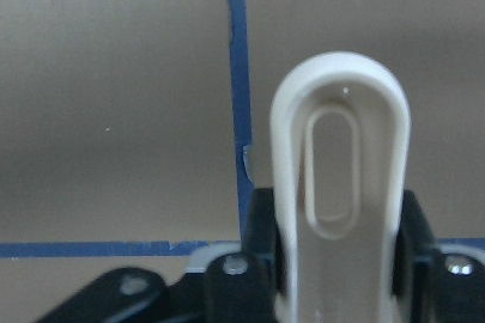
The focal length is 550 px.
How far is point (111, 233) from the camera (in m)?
0.317
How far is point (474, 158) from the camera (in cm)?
30.3
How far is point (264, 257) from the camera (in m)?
0.117
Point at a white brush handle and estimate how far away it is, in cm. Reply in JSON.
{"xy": [334, 309], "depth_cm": 15.8}
